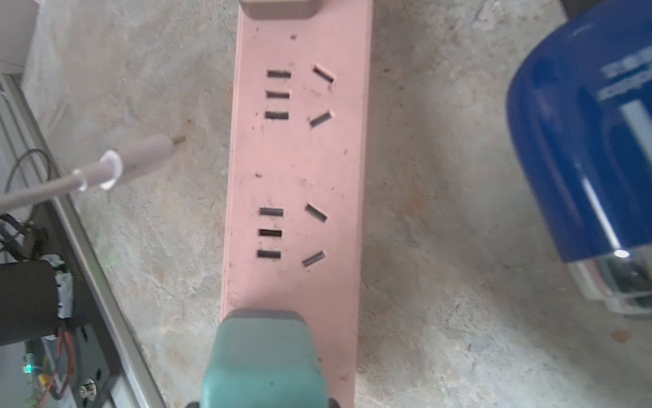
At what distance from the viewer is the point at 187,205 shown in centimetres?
23.1

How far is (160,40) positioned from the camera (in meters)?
0.245

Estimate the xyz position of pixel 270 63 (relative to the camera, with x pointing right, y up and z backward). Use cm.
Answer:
(-1.8, 4.0, -11.4)

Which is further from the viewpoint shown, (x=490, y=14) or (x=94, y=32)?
(x=94, y=32)

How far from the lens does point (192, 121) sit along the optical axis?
8.97 inches

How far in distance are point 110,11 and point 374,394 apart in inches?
12.34

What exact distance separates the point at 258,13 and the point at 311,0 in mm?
16

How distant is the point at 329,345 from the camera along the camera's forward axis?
11.0 cm

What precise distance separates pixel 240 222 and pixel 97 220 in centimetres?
24.6

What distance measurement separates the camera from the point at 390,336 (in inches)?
6.40

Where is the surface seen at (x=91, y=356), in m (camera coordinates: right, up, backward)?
(-0.184, -0.112, -0.274)

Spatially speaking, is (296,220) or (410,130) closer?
(296,220)

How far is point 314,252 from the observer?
0.111m

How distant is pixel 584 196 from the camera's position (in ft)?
0.341

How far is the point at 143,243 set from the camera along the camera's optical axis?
0.258 m

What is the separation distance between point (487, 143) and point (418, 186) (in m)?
0.027

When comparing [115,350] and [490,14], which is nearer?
[490,14]

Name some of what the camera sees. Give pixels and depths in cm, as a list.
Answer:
- teal adapter (262,370): 7.5 cm
